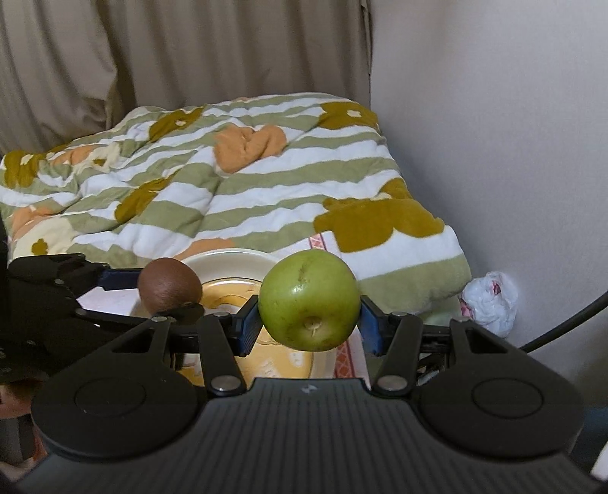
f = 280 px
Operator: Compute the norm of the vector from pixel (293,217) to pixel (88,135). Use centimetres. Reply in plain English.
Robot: Estimated: 125.2 cm.
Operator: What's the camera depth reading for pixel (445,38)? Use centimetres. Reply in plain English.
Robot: 54.0 cm from the camera.
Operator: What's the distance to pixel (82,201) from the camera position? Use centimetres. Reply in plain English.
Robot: Maybe 68.5 cm.
